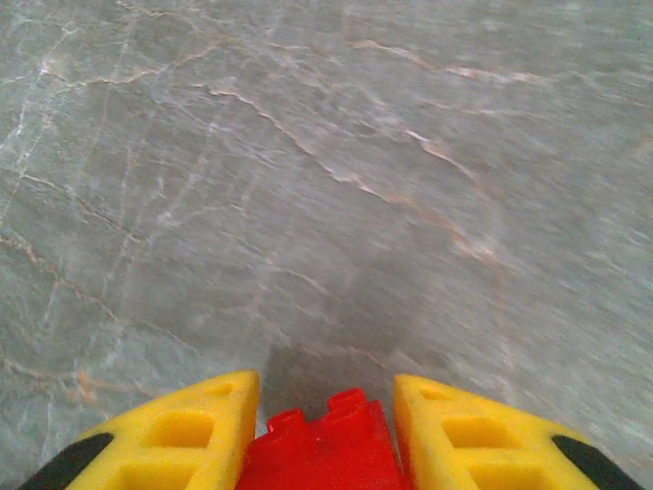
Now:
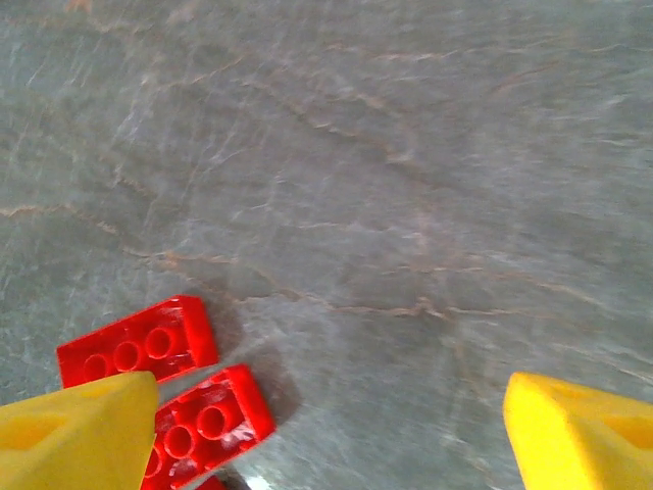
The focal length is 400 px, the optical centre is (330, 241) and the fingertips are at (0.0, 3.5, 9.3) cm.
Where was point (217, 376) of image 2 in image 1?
out of view
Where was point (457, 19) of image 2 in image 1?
[572, 20]
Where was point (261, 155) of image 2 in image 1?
[244, 221]
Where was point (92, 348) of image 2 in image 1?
out of view
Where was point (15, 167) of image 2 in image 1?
out of view
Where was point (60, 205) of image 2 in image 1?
out of view
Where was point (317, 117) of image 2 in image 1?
[339, 164]
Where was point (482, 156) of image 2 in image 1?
[608, 257]
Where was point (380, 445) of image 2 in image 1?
out of view
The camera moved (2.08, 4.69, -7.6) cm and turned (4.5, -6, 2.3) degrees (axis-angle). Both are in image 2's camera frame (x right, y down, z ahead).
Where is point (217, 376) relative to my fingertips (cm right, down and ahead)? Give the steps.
In image 1: out of view, so can't triangulate
Depth by eye: about 15.8 cm
Right of the camera = (x - centre x) * depth / focal length = (217 - 330) * 15.8 / 400 = -4.5 cm
Down from the camera = (y - centre y) * depth / focal length = (376 - 241) * 15.8 / 400 = 5.3 cm
From the fingertips = (right, down, depth) - fingertips = (-4.5, 5.3, 15.8) - (0.0, 3.5, 9.3) = (-4.5, 1.8, 6.5) cm
Between the fingers? no
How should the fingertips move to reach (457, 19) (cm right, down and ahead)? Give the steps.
In image 1: (572, 20)
Lens distortion: small
Without the rotation = (572, 20) rotated by (-4.5, 6, -2.3) degrees = (612, 35)
Shift in x = 612 - 457 = 155 px
Pixels from centre = 612 - 330 = 282 px
Depth = (focal length * move right - pixels from centre * move ahead) / shift = (400 * 2.08 - 282 * (-7.6)) / 155 = (832 - (-2143.2)) / 155 = 2975.2 / 155 = 19.2 cm
Right of the camera: about 6.2 cm
Down from the camera: about -10.8 cm
From the fingertips = (right, down, depth) - fingertips = (6.2, -10.8, 19.2) - (0.0, 3.5, 9.3) = (6.2, -14.3, 9.9) cm
Between the fingers? no
